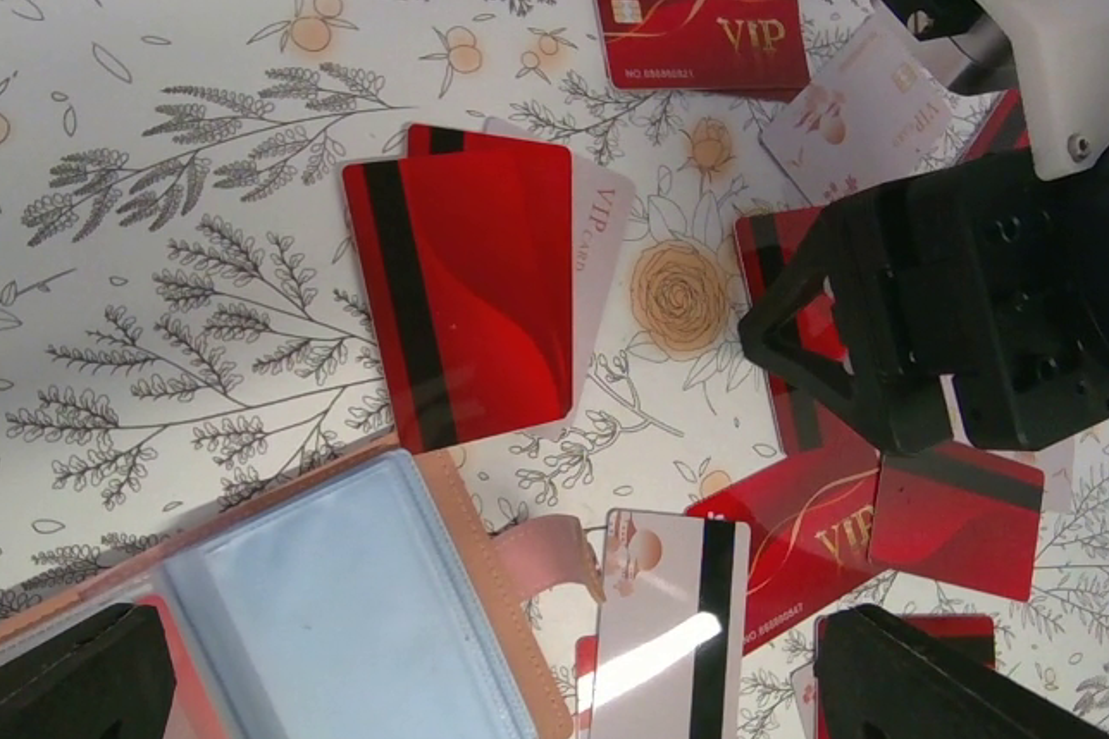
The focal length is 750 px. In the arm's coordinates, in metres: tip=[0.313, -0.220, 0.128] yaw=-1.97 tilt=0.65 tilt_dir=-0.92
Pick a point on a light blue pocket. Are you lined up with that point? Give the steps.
Light blue pocket: pixel (326, 595)
Where the gripper would land, going straight down: (352, 551)
Error right in the picture ≈ -0.006 m
Error up in the picture ≈ -0.011 m
Picture right, in the arm's axes = (cos(yaw), sin(yaw)) = (cos(-1.97), sin(-1.97)) = (-0.389, -0.921)
Picture up, in the arm's axes = (-sin(yaw), cos(yaw)) = (0.921, -0.389)
Move = error right * picture right + error up * picture up = -0.006 * (-0.389, -0.921) + (-0.011) * (0.921, -0.389) = (-0.008, 0.010) m
New position = tip + move = (0.313, -0.220) + (-0.008, 0.010) = (0.305, -0.210) m
Length of the move = sqrt((-0.008)^2 + 0.010^2) = 0.013 m
Lined up (within 0.02 m)? 0.013 < 0.02, so yes
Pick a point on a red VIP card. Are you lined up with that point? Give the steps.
Red VIP card: pixel (701, 21)
Where the gripper would land, going straight down: (352, 551)
Error right in the picture ≈ 0.122 m
Error up in the picture ≈ 0.177 m
Picture right, in the arm's axes = (cos(yaw), sin(yaw)) = (cos(-1.97), sin(-1.97)) = (-0.389, -0.921)
Picture up, in the arm's axes = (-sin(yaw), cos(yaw)) = (0.921, -0.389)
Move = error right * picture right + error up * picture up = 0.122 * (-0.389, -0.921) + 0.177 * (0.921, -0.389) = (0.116, -0.181) m
New position = tip + move = (0.313, -0.220) + (0.116, -0.181) = (0.429, -0.401) m
Length of the move = sqrt(0.116^2 + (-0.181)^2) = 0.215 m
Lined up (within 0.02 m)? 0.215 >= 0.02, so no
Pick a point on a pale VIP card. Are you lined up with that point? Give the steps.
Pale VIP card: pixel (853, 133)
Where the gripper would land, going straight down: (352, 551)
Error right in the picture ≈ 0.190 m
Error up in the picture ≈ 0.146 m
Picture right, in the arm's axes = (cos(yaw), sin(yaw)) = (cos(-1.97), sin(-1.97)) = (-0.389, -0.921)
Picture up, in the arm's axes = (-sin(yaw), cos(yaw)) = (0.921, -0.389)
Move = error right * picture right + error up * picture up = 0.190 * (-0.389, -0.921) + 0.146 * (0.921, -0.389) = (0.061, -0.232) m
New position = tip + move = (0.313, -0.220) + (0.061, -0.232) = (0.374, -0.452) m
Length of the move = sqrt(0.061^2 + (-0.232)^2) = 0.240 m
Lined up (within 0.02 m)? 0.240 >= 0.02, so no
